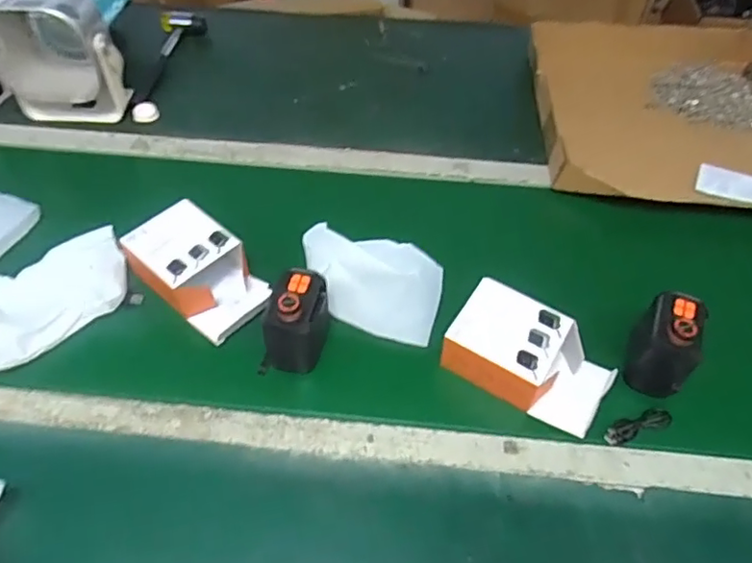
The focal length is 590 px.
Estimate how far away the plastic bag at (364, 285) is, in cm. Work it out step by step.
Endpoints: (304, 257), (442, 291)
Real size ≈ 17.5 cm
Size in pixels = √((442 − 304)² + (291 − 257)²) = 142 px
Distance from the camera = focal length × real size / size in pixels = 590 × 17.5 / 142 = 72.7 cm
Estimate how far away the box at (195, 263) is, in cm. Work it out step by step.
Endpoints: (147, 220), (253, 317)
Real size ≈ 17.6 cm
Size in pixels = √((253 − 147)² + (317 − 220)²) = 144 px
Distance from the camera = focal length × real size / size in pixels = 590 × 17.6 / 144 = 72.1 cm
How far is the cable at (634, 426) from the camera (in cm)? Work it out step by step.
Endpoints: (603, 439), (669, 412)
Real size ≈ 7.7 cm
Size in pixels = √((669 − 603)² + (439 − 412)²) = 71 px
Distance from the camera = focal length × real size / size in pixels = 590 × 7.7 / 71 = 64.0 cm
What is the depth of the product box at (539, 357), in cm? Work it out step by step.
Endpoints: (456, 315), (606, 394)
Real size ≈ 18.5 cm
Size in pixels = √((606 − 456)² + (394 − 315)²) = 170 px
Distance from the camera = focal length × real size / size in pixels = 590 × 18.5 / 170 = 64.2 cm
